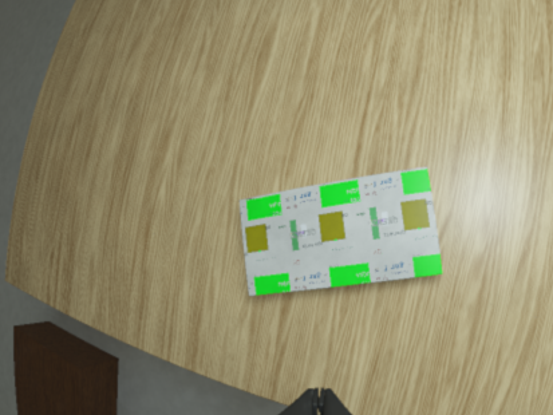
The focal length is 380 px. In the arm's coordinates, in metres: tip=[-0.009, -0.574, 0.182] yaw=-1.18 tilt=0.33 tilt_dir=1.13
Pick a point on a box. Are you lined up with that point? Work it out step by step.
Box: at (342, 233)
Where the gripper would land: (381, 322)
Error right in the image ≈ -0.037 m
Error up in the image ≈ 0.091 m
Image right, in the arm's axes = (cos(yaw), sin(yaw)) = (cos(-1.18), sin(-1.18)) = (0.381, -0.925)
Image up, in the arm's axes = (-sin(yaw), cos(yaw)) = (0.925, 0.381)
Move = error right * image right + error up * image up = -0.037 * (0.381, -0.925) + 0.091 * (0.925, 0.381) = (0.070, 0.069) m
Target = tip + move = (-0.009, -0.574) + (0.070, 0.069) = (0.061, -0.505) m
Distance to move = sqrt(0.070^2 + 0.069^2) = 0.098 m
Lined up (within 0.02 m)? 0.098 >= 0.02, so no
